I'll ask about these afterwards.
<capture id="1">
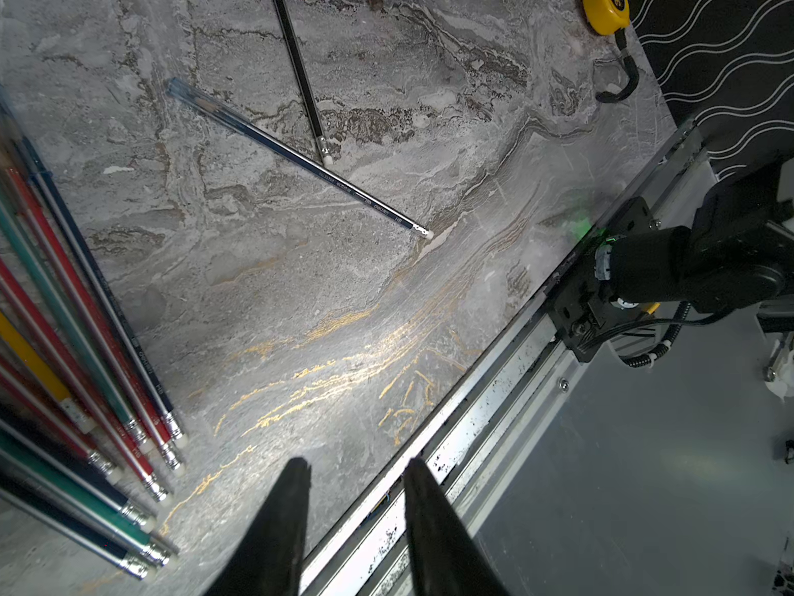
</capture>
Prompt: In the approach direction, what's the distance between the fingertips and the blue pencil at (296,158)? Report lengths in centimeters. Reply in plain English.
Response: Along where the gripper points, the separation between its tips and the blue pencil at (296,158) is 18.3 centimetres.

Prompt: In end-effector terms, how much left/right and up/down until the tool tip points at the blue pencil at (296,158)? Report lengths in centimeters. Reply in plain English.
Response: For a straight-on approach to the blue pencil at (296,158), shift the end effector 4.2 centimetres to the left and 5.7 centimetres up.

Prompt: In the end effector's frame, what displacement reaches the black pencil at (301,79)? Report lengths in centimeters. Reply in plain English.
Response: Seen from the gripper's frame, the fingertips reach the black pencil at (301,79) by moving 4.0 centimetres to the left, 10.2 centimetres up and 21.1 centimetres forward.

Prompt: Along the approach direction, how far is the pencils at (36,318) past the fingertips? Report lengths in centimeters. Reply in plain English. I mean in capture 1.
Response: Along the tool axis, the pencils at (36,318) sit beyond the tool tip by 8.2 centimetres.

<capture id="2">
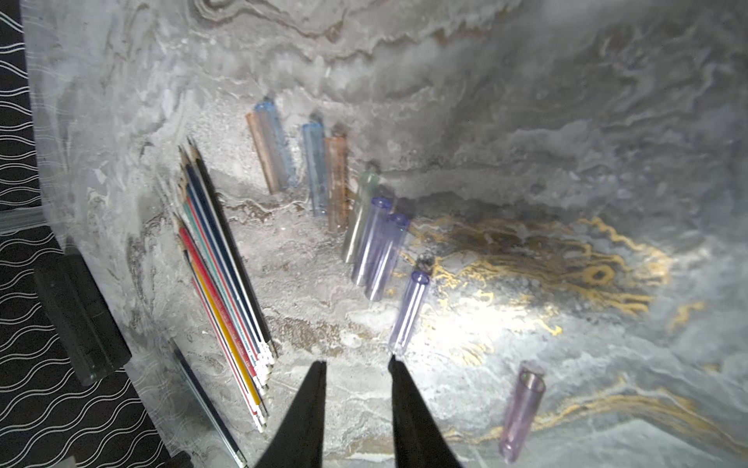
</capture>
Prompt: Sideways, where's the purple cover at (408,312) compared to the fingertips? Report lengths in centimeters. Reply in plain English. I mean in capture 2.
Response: The left/right displacement of the purple cover at (408,312) relative to the tool tip is 2.4 centimetres to the right.

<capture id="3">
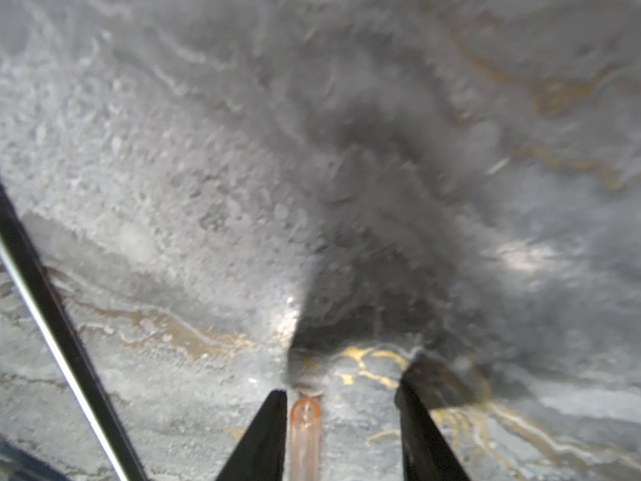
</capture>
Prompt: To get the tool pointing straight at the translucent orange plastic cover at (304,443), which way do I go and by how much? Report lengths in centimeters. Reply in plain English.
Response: Getting the TCP in line with the translucent orange plastic cover at (304,443) takes 1.6 centimetres to the left and 2.4 centimetres down.

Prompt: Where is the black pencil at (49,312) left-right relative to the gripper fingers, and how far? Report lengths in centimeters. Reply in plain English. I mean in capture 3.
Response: The left/right gap between the gripper fingers and the black pencil at (49,312) measures 10.0 centimetres to the left.

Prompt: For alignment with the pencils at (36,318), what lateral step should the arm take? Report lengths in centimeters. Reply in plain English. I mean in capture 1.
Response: To line the gripper up with the pencils at (36,318), it needs to move 15.9 centimetres to the left.

